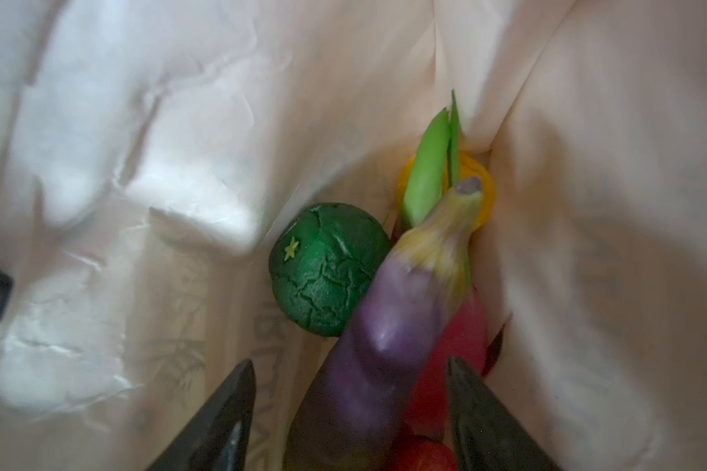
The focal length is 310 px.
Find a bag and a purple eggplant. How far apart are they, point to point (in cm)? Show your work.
Bag: at (157, 93), depth ≈ 8.5 cm
Purple eggplant: at (347, 422), depth ≈ 12.4 cm
Offset across the image ≈ 12.4 cm
Depth offset = 12.4 - 8.5 = 3.9 cm
Total distance = √(offset across the image² + depth offset²) = √(12.4² + 3.9²) = 13.0 cm
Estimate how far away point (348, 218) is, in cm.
15.6
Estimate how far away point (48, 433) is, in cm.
8.5
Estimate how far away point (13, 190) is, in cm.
7.8
